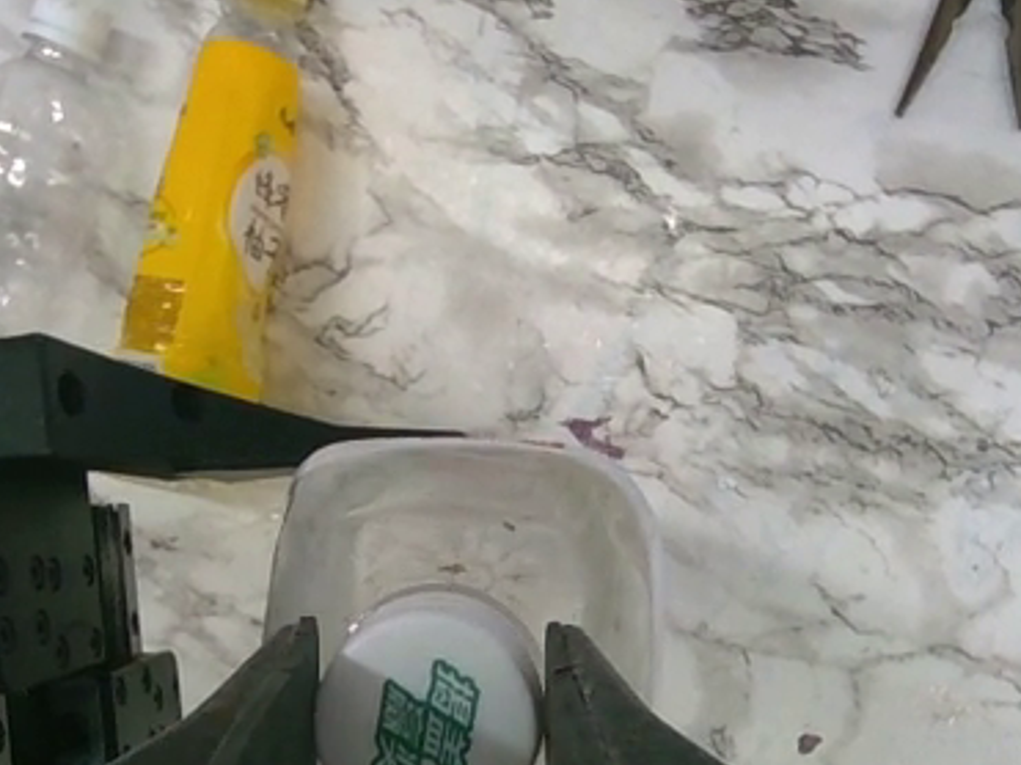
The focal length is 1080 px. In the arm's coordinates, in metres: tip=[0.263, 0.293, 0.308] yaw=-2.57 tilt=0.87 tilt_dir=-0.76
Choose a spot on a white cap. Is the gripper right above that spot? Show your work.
White cap: at (427, 708)
Where the gripper would land: (439, 652)
Gap right in the picture ≈ 0.004 m
Gap up in the picture ≈ -0.005 m
Picture right, in the arm's axes = (cos(yaw), sin(yaw)) = (cos(-2.57), sin(-2.57)) = (-0.841, -0.541)
Picture up, in the arm's axes = (-sin(yaw), cos(yaw)) = (0.541, -0.841)
Move = gap right × picture right + gap up × picture up = 0.004 × (-0.841, -0.541) + (-0.005) × (0.541, -0.841) = (-0.006, 0.002) m
New position = tip + move = (0.263, 0.293) + (-0.006, 0.002) = (0.257, 0.295) m
Distance to move = √((-0.006)² + 0.002²) = 0.006 m
Lined up (within 0.02 m)? 0.006 < 0.02, so yes
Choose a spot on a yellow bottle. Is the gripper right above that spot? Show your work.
Yellow bottle: at (213, 249)
Where the gripper would land: (439, 652)
Gap right in the picture ≈ -0.162 m
Gap up in the picture ≈ 0.112 m
Picture right, in the arm's axes = (cos(yaw), sin(yaw)) = (cos(-2.57), sin(-2.57)) = (-0.841, -0.541)
Picture up, in the arm's axes = (-sin(yaw), cos(yaw)) = (0.541, -0.841)
Move = gap right × picture right + gap up × picture up = -0.162 × (-0.841, -0.541) + 0.112 × (0.541, -0.841) = (0.197, -0.007) m
New position = tip + move = (0.263, 0.293) + (0.197, -0.007) = (0.460, 0.286) m
Distance to move = √(0.197² + (-0.007)²) = 0.197 m
Lined up (within 0.02 m)? 0.197 ≥ 0.02, so no
